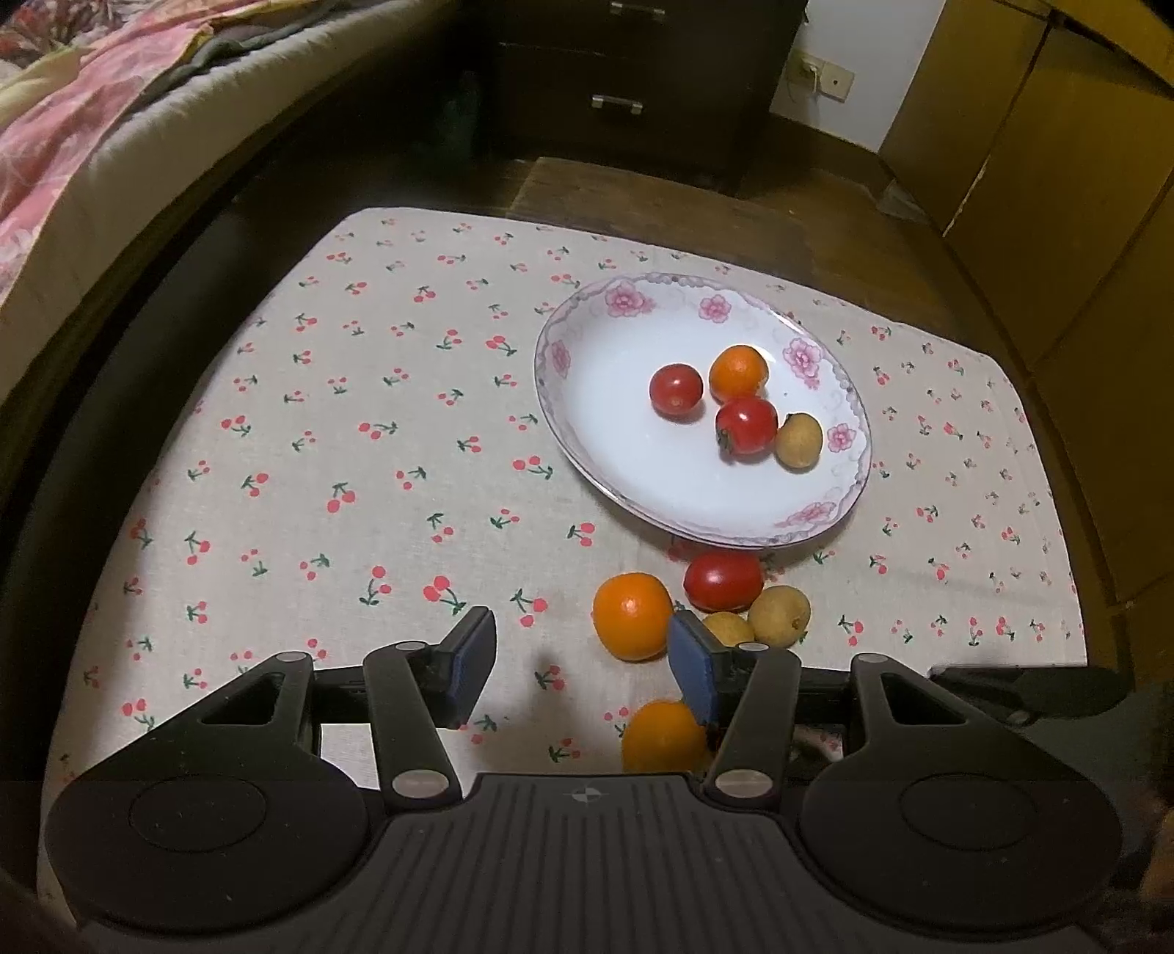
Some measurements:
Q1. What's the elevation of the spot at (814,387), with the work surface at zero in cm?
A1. 1.8 cm.

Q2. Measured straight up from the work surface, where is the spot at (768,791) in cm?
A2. 16.0 cm.

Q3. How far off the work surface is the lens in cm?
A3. 22.3 cm.

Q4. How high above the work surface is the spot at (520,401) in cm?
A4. 0.0 cm.

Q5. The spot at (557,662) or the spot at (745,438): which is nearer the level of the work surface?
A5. The spot at (557,662).

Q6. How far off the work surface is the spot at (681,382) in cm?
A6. 2.7 cm.

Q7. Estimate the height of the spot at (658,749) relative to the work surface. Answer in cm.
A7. 2.2 cm.

